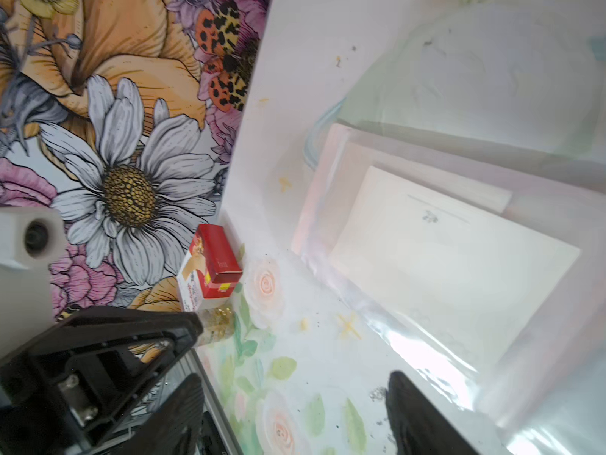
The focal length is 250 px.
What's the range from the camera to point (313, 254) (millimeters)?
~292 millimeters
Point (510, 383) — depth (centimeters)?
~16.2 centimeters
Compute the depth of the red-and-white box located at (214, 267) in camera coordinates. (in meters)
~0.373 meters
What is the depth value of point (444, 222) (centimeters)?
~19.3 centimeters
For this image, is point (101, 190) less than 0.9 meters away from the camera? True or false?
true
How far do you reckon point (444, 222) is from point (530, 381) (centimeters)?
~10.3 centimeters
